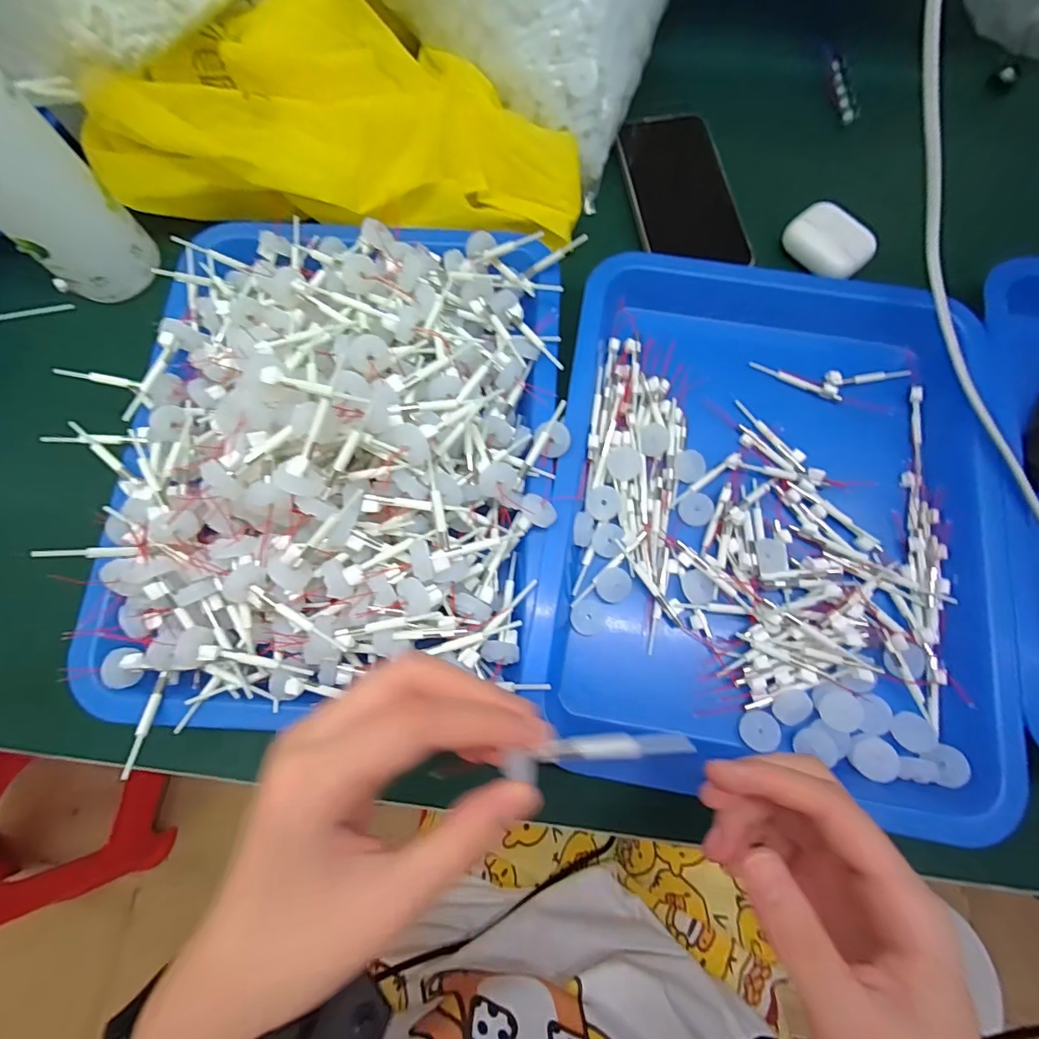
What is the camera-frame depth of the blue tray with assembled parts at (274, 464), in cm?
27.8
